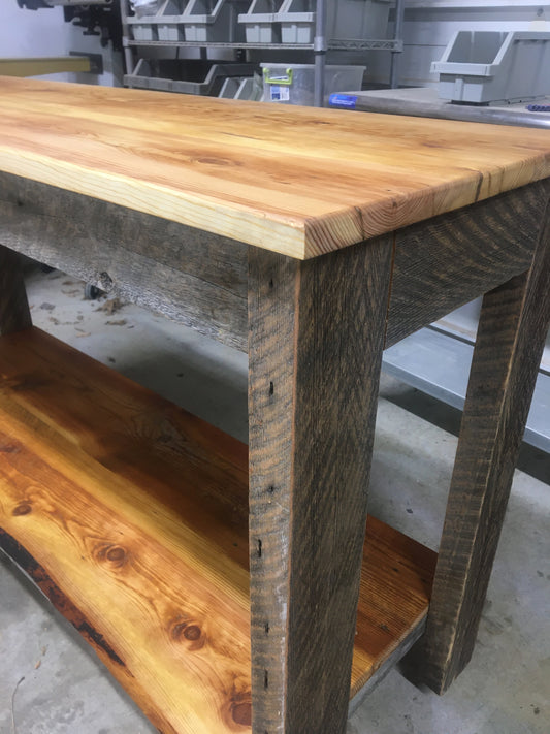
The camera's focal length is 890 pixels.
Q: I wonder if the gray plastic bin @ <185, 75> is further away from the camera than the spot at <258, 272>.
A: yes
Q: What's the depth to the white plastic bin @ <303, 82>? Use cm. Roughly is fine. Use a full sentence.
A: From the lens, the white plastic bin @ <303, 82> is about 249cm away.
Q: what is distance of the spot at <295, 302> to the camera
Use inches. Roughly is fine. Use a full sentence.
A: Measured from the camera, the spot at <295, 302> is 45in away.
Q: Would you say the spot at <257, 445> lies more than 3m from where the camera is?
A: no
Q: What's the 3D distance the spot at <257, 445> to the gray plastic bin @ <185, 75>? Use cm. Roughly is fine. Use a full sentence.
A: The distance separating the spot at <257, 445> and the gray plastic bin @ <185, 75> is roughly 231cm.
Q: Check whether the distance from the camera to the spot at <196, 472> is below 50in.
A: no
